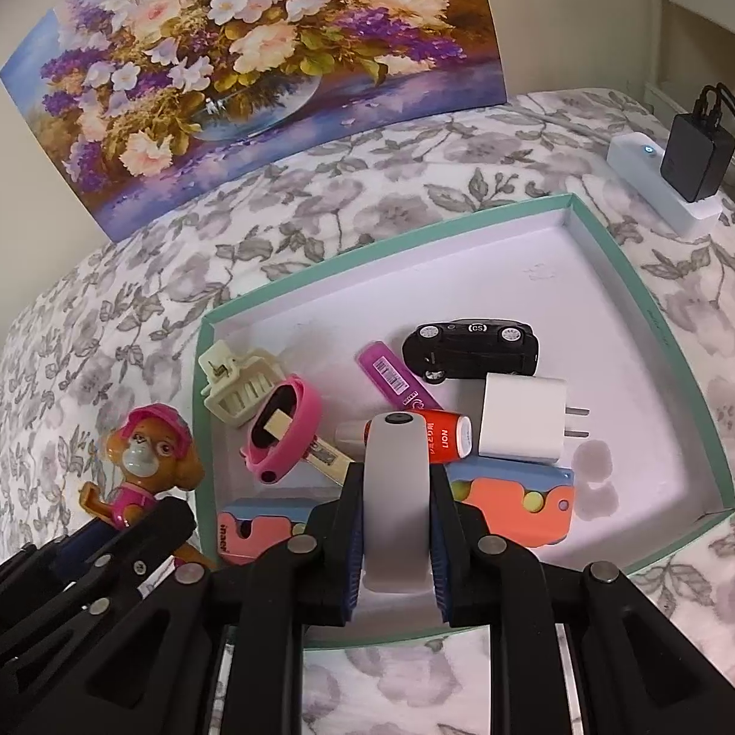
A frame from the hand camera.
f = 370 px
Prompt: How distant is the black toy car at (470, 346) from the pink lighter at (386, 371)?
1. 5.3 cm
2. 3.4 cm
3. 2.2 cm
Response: 1

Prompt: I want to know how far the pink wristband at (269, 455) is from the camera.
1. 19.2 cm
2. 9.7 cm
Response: 1

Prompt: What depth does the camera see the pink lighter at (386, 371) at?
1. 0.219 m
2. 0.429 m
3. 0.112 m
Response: 1

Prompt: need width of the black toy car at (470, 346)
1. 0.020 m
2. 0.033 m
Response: 2

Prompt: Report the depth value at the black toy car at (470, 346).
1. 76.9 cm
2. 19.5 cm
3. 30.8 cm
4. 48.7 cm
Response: 2

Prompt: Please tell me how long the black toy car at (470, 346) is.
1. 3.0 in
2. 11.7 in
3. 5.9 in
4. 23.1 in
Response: 1

